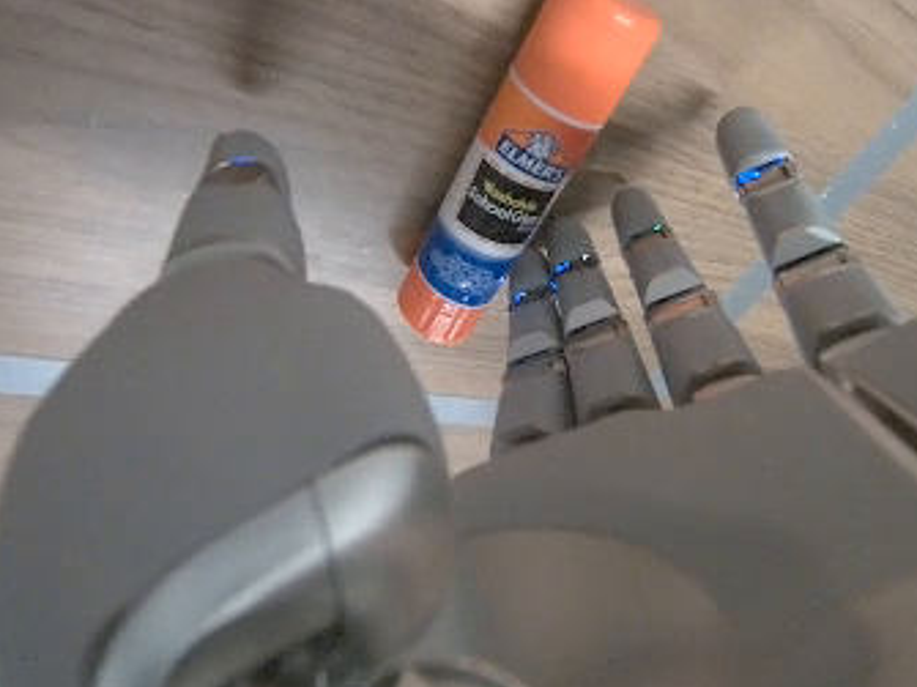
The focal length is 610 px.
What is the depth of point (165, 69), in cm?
14.3
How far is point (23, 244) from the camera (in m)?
0.164
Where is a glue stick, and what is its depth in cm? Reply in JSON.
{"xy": [598, 26], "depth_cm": 13.6}
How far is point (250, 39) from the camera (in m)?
0.142
